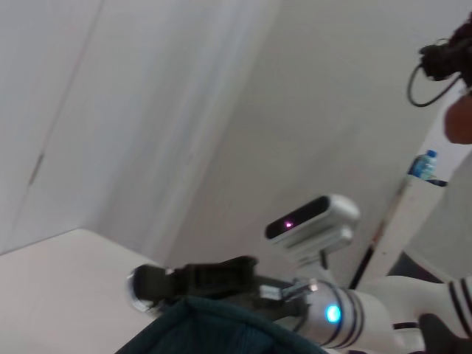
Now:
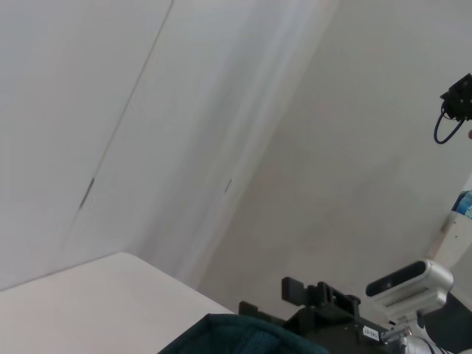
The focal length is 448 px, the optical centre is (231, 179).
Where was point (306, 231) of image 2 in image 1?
[269, 200]
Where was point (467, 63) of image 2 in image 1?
[420, 28]
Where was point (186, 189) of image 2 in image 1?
[144, 163]
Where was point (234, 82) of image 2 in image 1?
[188, 52]
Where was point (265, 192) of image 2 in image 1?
[227, 164]
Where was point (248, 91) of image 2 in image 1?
[203, 61]
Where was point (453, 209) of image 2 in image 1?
[408, 173]
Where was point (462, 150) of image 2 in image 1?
[415, 115]
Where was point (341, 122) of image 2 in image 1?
[299, 92]
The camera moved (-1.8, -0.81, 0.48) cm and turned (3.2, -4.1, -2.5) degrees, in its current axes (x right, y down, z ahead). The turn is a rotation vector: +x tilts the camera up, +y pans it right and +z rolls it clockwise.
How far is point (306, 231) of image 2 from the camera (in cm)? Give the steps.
In image 1: (269, 200)
Lens distortion: small
With the camera's turn undone = (269, 200) rotated by (-3.2, 4.1, 2.5) degrees = (300, 228)
Parallax in x = 300 − 306 = -6 px, too small to triangulate
Estimated depth ≈ 175.1 cm
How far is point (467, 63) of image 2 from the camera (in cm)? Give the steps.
In image 1: (420, 28)
Lens distortion: small
With the camera's turn undone = (420, 28) rotated by (-3.2, 4.1, 2.5) degrees = (461, 60)
Parallax in x = 461 − 467 = -6 px, too small to triangulate
Estimated depth ≈ 162.1 cm
